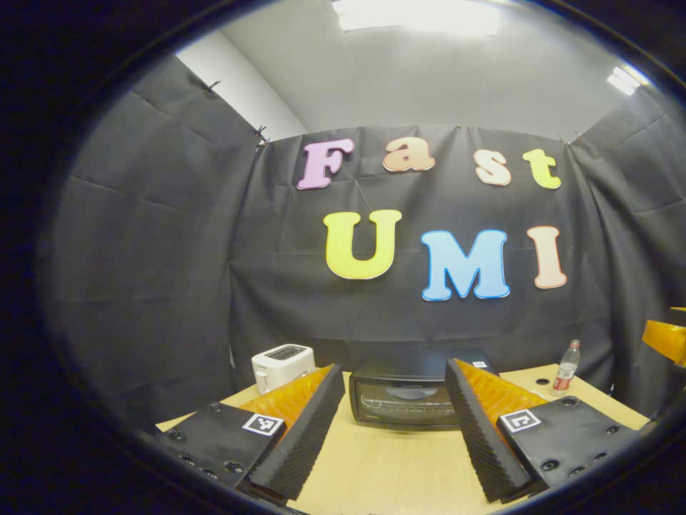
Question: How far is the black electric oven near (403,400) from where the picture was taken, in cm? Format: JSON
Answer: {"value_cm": 42.5}

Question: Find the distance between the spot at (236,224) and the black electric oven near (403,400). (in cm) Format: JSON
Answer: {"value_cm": 115.3}

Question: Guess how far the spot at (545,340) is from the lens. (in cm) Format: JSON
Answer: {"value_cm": 61.1}

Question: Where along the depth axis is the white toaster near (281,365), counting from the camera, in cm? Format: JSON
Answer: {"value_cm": 59.6}

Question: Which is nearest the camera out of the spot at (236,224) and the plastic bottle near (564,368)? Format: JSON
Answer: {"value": "plastic bottle near (564,368)"}

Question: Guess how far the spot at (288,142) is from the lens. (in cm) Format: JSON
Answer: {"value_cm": 119.3}

